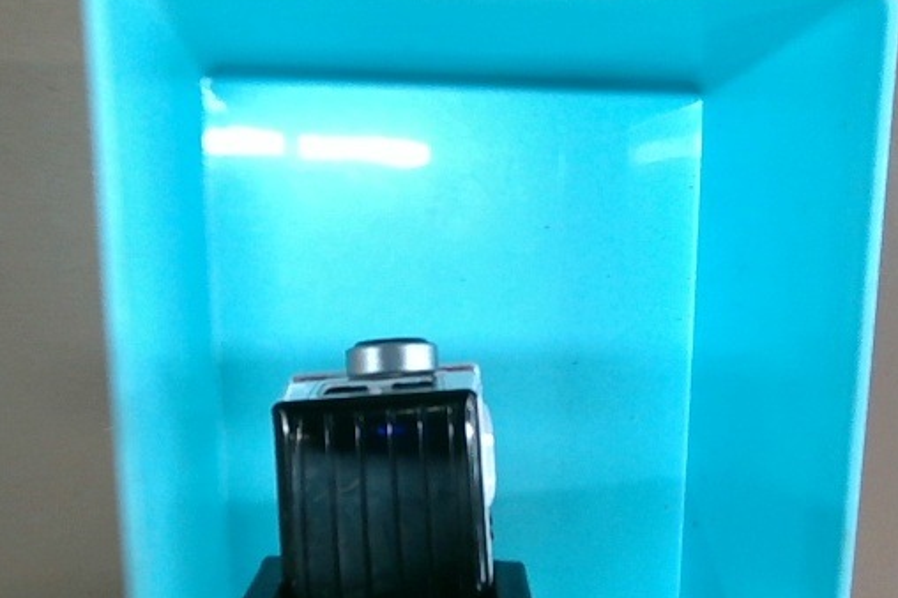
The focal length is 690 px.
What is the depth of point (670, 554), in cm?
33.9
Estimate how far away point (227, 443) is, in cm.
29.4
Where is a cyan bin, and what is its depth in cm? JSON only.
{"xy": [593, 170], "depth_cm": 30.5}
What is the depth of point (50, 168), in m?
0.270
